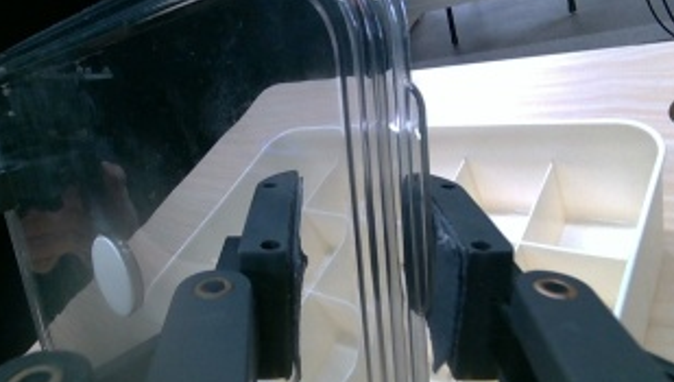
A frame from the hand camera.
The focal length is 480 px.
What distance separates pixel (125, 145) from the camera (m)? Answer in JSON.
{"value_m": 0.219}
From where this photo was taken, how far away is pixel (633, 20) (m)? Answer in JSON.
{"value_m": 1.457}
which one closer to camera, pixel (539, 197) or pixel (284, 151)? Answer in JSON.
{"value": "pixel (284, 151)"}
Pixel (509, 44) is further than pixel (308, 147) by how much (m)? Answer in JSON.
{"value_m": 1.565}
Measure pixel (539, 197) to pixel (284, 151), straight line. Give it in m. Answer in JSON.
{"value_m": 0.184}
